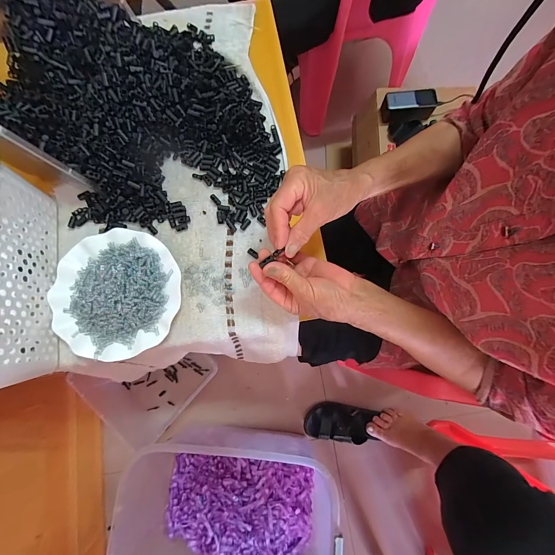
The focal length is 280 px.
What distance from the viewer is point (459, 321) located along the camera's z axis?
0.984ft

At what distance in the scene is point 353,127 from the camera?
871 mm

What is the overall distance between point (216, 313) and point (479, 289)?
1.068ft

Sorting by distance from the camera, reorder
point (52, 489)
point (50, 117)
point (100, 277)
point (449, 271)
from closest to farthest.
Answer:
point (449, 271)
point (100, 277)
point (50, 117)
point (52, 489)

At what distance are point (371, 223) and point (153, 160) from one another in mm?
373

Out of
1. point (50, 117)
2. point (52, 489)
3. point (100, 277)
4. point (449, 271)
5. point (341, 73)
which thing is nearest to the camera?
point (449, 271)

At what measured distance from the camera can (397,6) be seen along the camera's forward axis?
2.262 feet

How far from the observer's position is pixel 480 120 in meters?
0.332

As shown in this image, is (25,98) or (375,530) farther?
(375,530)

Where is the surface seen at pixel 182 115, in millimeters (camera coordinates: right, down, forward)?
(-148, -251, 428)

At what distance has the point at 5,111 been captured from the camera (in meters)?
0.383

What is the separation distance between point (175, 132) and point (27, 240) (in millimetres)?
258

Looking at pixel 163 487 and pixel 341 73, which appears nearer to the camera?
pixel 163 487

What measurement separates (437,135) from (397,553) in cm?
109.4

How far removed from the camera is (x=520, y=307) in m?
0.246

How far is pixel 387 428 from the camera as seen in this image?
2.510 ft

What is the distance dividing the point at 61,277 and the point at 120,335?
0.127 meters

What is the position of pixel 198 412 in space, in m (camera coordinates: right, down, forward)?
(-0.240, 0.409, 0.835)

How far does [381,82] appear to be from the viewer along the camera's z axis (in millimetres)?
1177

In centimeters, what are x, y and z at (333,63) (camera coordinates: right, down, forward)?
(15.5, -59.5, 76.5)

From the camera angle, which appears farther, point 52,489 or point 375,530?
point 375,530

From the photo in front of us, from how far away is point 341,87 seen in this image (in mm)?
1171

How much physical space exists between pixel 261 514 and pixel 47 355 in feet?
2.104
